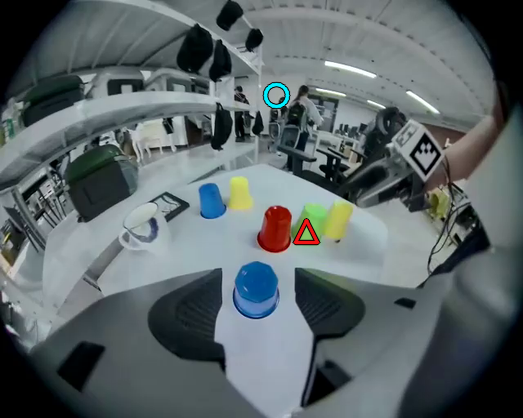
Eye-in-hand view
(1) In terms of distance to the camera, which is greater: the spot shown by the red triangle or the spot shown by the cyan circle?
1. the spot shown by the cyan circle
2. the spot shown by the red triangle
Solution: 1. the spot shown by the cyan circle
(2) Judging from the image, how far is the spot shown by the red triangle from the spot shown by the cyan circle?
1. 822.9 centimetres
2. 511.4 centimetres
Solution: 2. 511.4 centimetres
